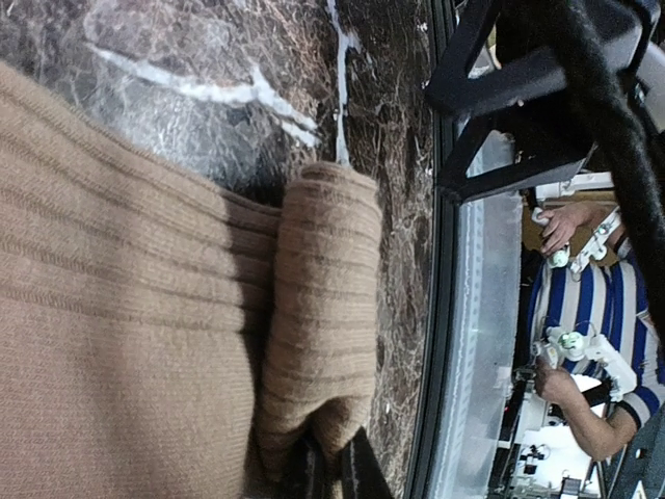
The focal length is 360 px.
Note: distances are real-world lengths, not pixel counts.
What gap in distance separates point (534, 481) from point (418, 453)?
3409mm

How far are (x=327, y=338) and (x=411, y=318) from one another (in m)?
0.108

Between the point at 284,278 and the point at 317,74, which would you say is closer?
the point at 284,278

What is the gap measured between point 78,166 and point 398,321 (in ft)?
0.464

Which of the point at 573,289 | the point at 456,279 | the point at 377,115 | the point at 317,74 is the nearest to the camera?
the point at 317,74

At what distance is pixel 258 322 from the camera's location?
3.22 inches

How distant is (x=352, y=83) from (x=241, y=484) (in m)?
0.134

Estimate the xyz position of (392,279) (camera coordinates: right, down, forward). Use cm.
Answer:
(3.0, 1.2, 15.2)

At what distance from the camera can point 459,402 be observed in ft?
0.827

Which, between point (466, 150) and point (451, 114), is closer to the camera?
point (451, 114)

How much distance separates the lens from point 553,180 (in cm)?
15.2

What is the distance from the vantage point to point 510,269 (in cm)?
47.4

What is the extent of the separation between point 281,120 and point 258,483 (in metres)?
0.097

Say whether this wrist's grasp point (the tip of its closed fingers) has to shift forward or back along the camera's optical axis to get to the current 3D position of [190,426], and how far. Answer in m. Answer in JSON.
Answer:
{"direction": "back", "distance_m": 0.029}

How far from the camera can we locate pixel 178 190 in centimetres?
6.6

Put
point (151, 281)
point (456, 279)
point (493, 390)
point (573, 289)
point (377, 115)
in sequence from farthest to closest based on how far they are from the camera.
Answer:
point (573, 289) > point (493, 390) > point (456, 279) > point (377, 115) > point (151, 281)

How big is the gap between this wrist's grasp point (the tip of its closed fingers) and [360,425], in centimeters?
1.6

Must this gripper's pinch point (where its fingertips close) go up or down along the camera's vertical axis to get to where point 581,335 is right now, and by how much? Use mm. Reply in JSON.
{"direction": "down", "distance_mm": 164}

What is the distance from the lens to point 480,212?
28.3cm

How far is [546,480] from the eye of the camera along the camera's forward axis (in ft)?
7.546

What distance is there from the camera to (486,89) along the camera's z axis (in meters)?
0.094

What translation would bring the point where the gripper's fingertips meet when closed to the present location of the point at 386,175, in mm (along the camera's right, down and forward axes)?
(24, -86, 54)

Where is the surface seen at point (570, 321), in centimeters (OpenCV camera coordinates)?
(65.2, 18.7, 77.3)

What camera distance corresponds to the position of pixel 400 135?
0.161 m

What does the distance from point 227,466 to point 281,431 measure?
1.5cm

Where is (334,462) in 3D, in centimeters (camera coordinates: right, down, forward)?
(0.2, 5.0, 7.5)

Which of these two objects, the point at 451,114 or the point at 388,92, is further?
the point at 388,92
